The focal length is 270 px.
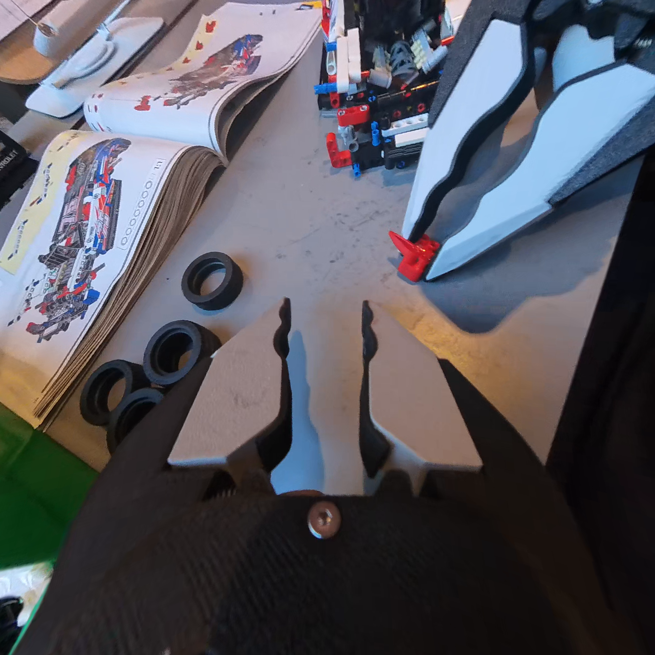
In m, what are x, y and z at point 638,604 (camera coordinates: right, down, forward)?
(0.161, 0.143, 0.142)

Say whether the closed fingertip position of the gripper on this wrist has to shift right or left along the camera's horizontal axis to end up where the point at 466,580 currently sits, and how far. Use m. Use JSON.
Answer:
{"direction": "right", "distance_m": 0.022}

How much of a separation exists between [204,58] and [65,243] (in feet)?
0.963

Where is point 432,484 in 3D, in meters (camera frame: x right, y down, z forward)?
(0.023, 0.035, 0.060)

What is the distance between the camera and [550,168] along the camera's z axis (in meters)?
0.109

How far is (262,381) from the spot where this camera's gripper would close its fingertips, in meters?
0.078

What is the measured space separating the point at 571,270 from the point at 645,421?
10.4cm

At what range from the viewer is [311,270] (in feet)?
0.633

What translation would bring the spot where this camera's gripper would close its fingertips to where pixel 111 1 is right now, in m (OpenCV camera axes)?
(-0.264, -0.383, 0.183)

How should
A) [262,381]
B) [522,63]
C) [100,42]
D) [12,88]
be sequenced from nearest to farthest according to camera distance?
1. [262,381]
2. [522,63]
3. [100,42]
4. [12,88]

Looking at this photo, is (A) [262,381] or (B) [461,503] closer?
(B) [461,503]

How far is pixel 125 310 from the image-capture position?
0.223 metres

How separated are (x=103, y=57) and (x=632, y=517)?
2.533 ft

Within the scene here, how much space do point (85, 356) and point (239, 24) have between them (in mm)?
446

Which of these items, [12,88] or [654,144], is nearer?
[654,144]

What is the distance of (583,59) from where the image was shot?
0.109m

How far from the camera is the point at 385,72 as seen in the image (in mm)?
195

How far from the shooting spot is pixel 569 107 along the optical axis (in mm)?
102

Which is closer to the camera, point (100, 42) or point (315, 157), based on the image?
point (315, 157)

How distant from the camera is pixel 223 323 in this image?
0.195m

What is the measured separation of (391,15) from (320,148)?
0.091m

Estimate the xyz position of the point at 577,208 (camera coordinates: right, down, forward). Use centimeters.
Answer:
(14.6, -7.0, 16.1)

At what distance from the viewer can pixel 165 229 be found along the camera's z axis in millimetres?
227

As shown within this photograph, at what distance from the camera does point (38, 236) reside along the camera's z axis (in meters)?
0.261

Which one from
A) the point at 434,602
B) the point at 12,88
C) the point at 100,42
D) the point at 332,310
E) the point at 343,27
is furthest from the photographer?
the point at 12,88

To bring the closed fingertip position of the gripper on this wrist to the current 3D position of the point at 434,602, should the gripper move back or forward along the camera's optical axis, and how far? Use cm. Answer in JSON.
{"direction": "back", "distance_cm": 11.1}

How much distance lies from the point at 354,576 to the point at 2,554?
0.121 metres
